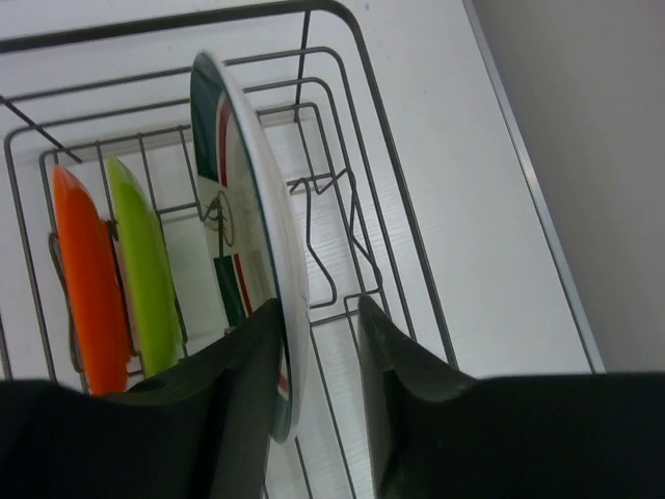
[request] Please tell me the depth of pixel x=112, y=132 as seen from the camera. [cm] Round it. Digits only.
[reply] 32
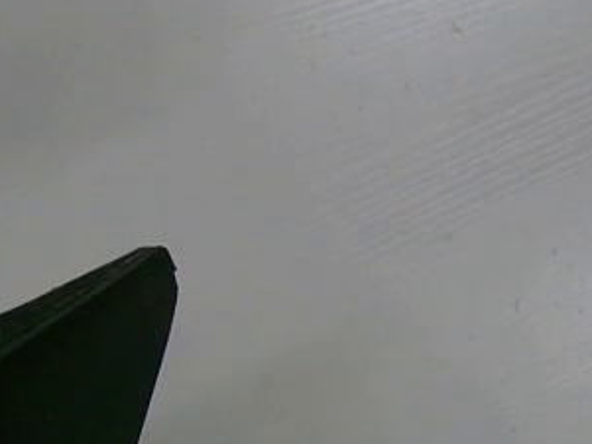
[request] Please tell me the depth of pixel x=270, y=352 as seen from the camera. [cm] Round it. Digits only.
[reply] 34
